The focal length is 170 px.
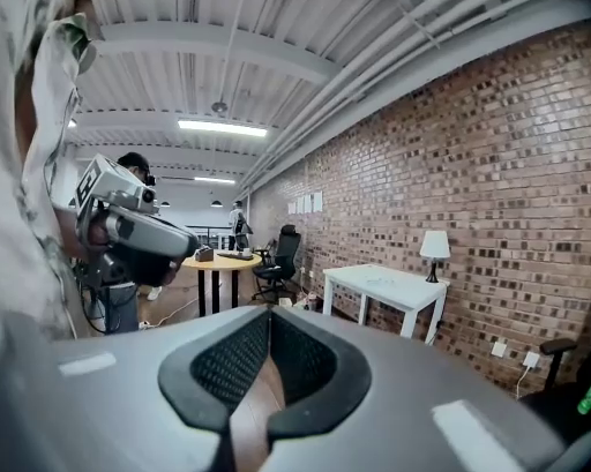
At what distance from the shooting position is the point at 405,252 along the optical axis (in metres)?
1.430

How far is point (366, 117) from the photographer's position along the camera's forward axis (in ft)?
5.528

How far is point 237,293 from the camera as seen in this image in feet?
6.608

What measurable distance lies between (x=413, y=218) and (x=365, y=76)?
52.73 inches

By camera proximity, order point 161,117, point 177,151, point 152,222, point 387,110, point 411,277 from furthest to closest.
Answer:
1. point 177,151
2. point 161,117
3. point 387,110
4. point 411,277
5. point 152,222

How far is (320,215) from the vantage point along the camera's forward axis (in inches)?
100.70

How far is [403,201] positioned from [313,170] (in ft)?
5.296

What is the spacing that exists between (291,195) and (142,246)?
11.078ft

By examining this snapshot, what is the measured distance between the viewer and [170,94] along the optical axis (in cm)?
163.1

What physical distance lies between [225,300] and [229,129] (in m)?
2.407

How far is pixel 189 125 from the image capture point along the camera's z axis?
1695 millimetres

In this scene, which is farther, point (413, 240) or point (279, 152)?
point (279, 152)

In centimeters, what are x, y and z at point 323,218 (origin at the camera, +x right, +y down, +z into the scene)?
(40.7, -24.5, 248.5)

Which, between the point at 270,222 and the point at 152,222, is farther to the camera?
the point at 270,222

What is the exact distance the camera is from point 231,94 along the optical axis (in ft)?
6.206

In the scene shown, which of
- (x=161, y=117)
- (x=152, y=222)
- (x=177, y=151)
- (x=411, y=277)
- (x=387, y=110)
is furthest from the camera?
(x=177, y=151)

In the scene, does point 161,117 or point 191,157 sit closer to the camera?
point 161,117

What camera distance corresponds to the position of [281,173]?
389.0cm

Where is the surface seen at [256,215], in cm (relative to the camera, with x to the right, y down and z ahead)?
(-130.3, -70.2, 573.7)

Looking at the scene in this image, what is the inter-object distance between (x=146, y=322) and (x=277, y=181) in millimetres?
3693

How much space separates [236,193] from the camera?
16.710ft

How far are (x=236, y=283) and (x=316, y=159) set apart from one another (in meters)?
2.154

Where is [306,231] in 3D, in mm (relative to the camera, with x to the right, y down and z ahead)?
(185, -76, 2915)
